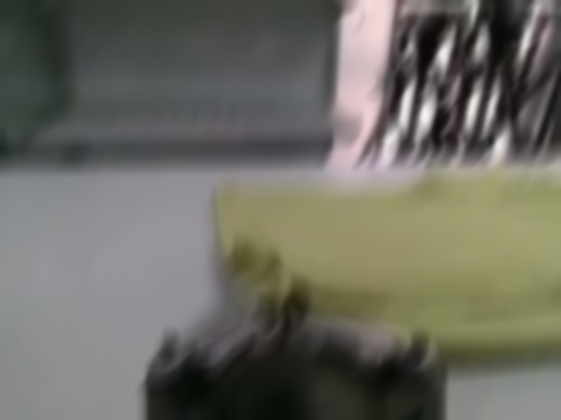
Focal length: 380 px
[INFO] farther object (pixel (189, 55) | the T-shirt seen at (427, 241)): Pixel (189, 55).
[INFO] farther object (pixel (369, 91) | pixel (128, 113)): Pixel (369, 91).
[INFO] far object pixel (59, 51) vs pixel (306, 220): Pixel (59, 51).
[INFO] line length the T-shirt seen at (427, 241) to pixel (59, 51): 128.4 cm.
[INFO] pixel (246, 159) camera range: 141.8 cm.
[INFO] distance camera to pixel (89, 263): 32.2 cm.
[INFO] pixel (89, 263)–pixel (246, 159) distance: 112.3 cm.
